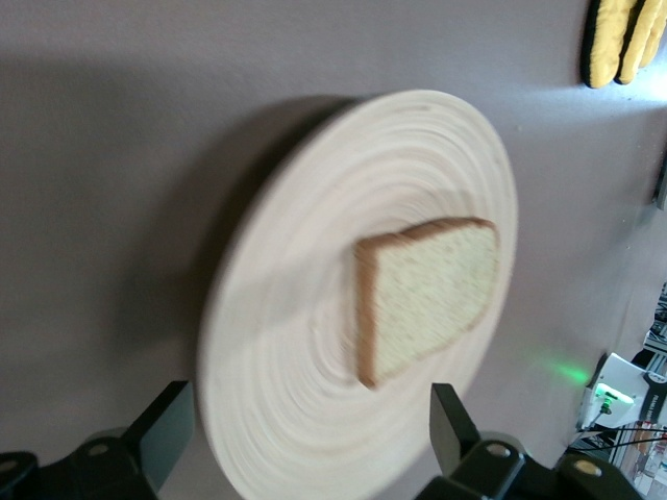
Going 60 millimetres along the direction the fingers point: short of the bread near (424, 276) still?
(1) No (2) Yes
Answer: (2) Yes
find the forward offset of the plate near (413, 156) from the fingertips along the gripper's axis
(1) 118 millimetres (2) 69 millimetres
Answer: (1) 118 millimetres
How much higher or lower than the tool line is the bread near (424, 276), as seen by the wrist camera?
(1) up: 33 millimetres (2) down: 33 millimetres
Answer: (1) up: 33 millimetres
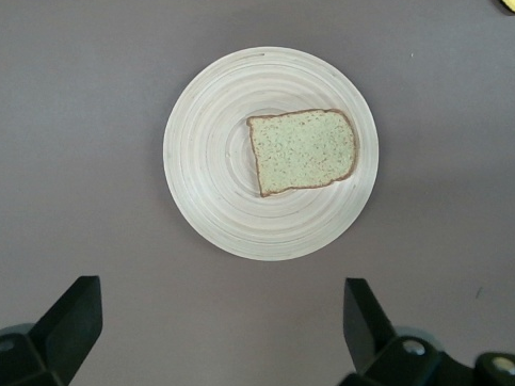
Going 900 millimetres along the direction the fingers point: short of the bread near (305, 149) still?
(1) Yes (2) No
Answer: (2) No
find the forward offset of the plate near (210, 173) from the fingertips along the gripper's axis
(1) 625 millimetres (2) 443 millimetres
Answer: (2) 443 millimetres
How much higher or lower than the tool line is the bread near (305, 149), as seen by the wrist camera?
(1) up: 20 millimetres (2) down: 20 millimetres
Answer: (1) up: 20 millimetres
